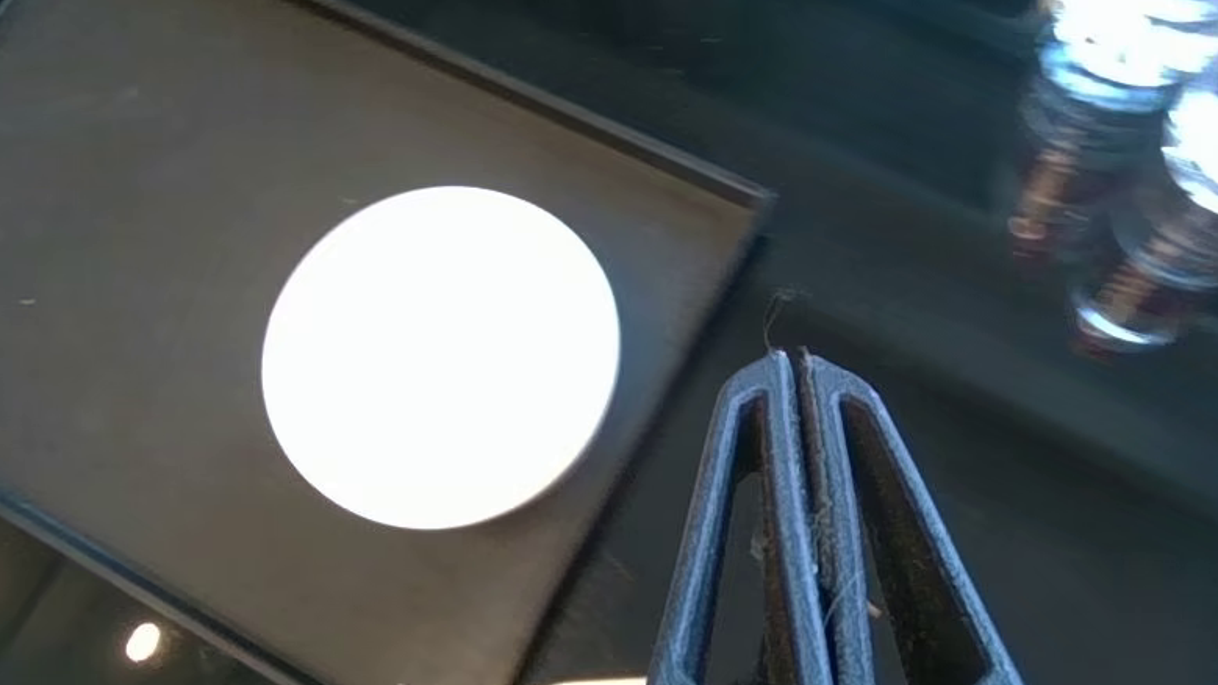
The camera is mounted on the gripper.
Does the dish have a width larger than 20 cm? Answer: no
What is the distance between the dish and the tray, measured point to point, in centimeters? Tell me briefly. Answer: ~19.7 cm
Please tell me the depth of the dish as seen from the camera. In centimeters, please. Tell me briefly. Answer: 36.9 cm from the camera.
